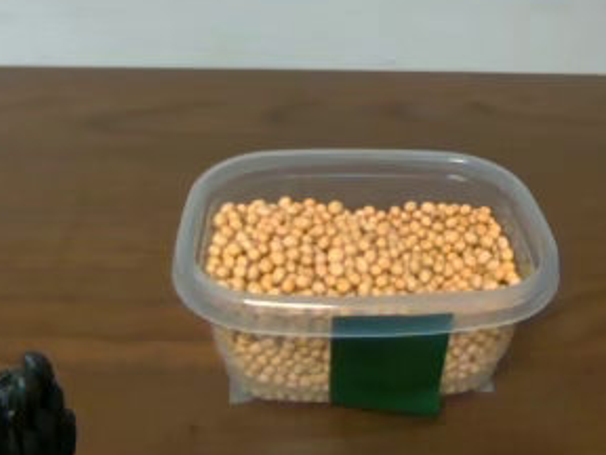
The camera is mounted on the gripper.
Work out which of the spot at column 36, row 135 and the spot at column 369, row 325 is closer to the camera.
The spot at column 369, row 325.

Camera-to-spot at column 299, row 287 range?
28 cm.

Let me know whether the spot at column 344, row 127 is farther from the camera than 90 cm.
No.

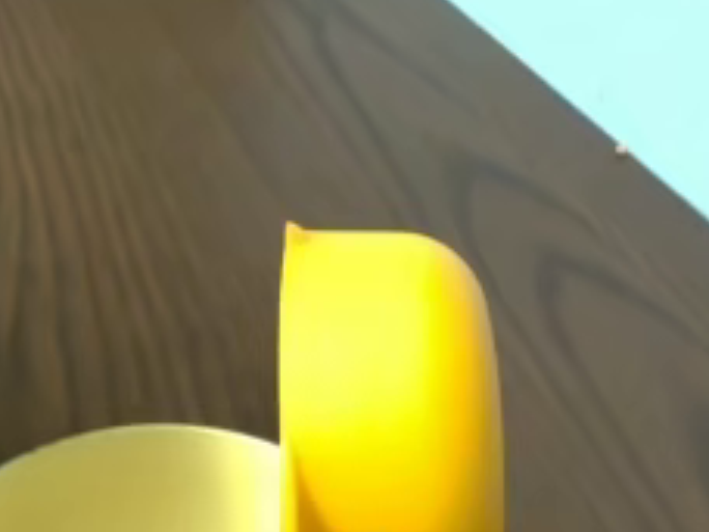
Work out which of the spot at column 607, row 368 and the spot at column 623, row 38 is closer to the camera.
The spot at column 607, row 368.

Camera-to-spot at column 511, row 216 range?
51 cm.

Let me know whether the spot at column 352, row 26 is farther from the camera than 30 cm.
Yes.

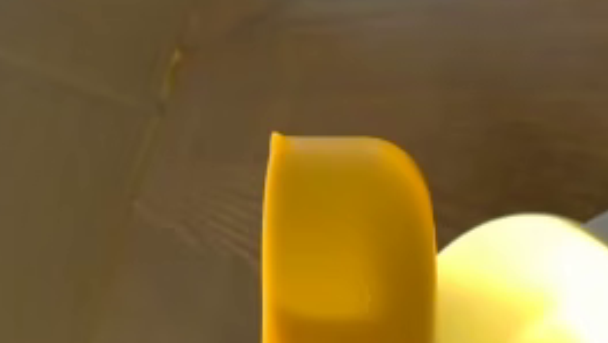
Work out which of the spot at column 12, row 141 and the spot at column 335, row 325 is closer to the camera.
The spot at column 335, row 325.

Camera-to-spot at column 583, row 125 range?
34 cm.

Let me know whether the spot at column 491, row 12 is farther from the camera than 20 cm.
Yes.

